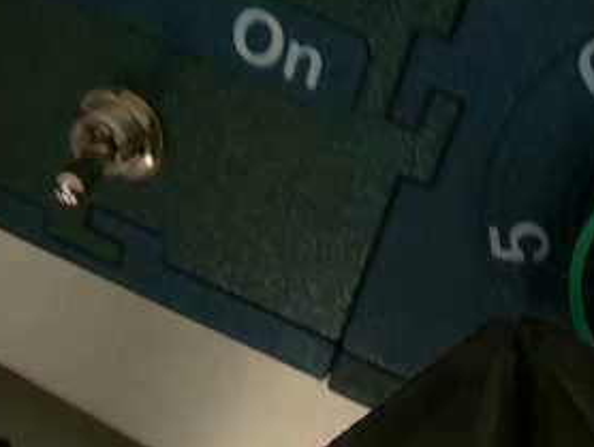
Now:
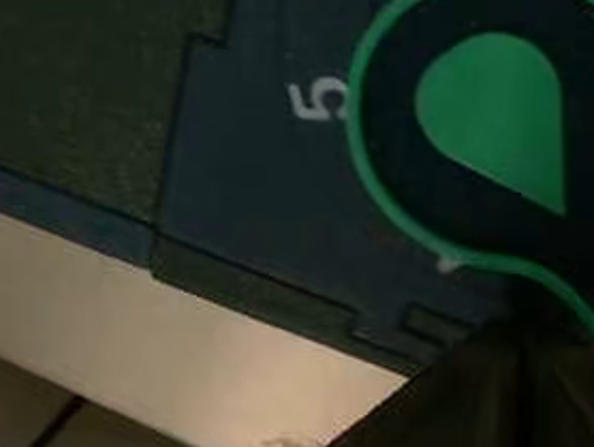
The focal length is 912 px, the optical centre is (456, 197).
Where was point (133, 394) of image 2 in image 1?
out of view
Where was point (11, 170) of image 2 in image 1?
[208, 281]
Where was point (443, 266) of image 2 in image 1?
out of view
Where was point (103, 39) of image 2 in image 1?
[316, 174]
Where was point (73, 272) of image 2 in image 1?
[195, 352]
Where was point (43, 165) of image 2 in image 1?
[240, 280]
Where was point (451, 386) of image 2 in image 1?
on the gripper
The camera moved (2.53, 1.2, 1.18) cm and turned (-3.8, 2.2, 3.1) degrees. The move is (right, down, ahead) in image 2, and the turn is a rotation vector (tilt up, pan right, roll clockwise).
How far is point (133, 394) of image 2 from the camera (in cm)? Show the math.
Same point in image 1: out of view, so can't triangulate
Depth: about 29.9 cm
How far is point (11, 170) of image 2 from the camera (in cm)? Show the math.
Same point in image 1: (208, 281)
Lens distortion: small
Without the rotation = (208, 281) rotated by (3.8, -2.2, -3.1) degrees = (174, 235)
Shift in x = 174 - 11 = 163 px
Pixels from centre = 174 - 456 = -282 px
Depth = (focal length * move right - pixels from centre * move ahead) / shift = (912 * 2.53 - (-282) * 1.18) / 163 = (2307.36 - (-332.76)) / 163 = 2640.12 / 163 = 16.2 cm
